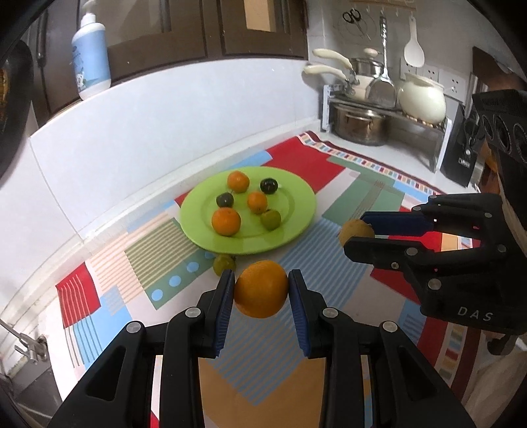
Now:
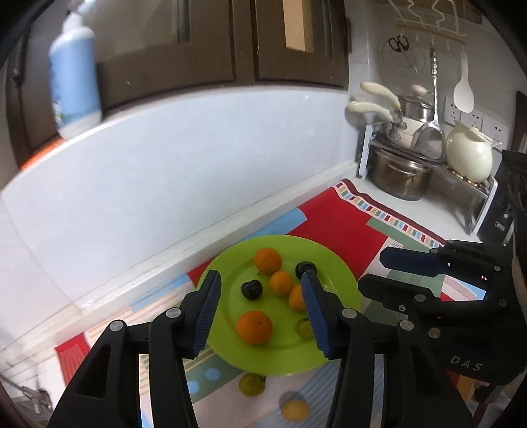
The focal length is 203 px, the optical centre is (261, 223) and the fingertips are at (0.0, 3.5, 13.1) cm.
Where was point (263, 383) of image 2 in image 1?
[234, 262]
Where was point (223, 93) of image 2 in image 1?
[199, 66]
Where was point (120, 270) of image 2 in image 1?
[120, 198]
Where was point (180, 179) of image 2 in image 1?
[168, 125]
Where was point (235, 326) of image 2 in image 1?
[211, 224]
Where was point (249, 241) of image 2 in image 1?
[224, 173]
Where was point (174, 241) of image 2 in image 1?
[163, 172]
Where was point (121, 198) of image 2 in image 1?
[125, 138]
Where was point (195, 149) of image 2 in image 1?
[179, 105]
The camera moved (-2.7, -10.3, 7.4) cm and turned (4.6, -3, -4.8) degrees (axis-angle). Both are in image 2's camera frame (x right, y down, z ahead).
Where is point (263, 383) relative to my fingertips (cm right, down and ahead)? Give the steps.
In image 1: (234, 262)
Lens distortion: too large to triangulate
Estimated depth: about 16.1 cm
Right of the camera: about 0.2 cm
Down from the camera: about 16.6 cm
Offset = (right, down, depth) - fingertips = (0.2, 16.6, 16.1) - (0.0, 3.5, 13.1) = (0.2, 13.1, 3.0) cm
Is that point where the fingertips would close? no
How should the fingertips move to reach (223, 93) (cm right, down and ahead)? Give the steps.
In image 1: (199, 66)
Lens distortion: too large to triangulate
Estimated depth: about 21.4 cm
Right of the camera: about -4.7 cm
Down from the camera: about -16.3 cm
Offset = (right, down, depth) - fingertips = (-4.7, -16.3, 21.4) - (0.0, 3.5, 13.1) = (-4.7, -19.8, 8.3) cm
Is that point where the fingertips would close? no
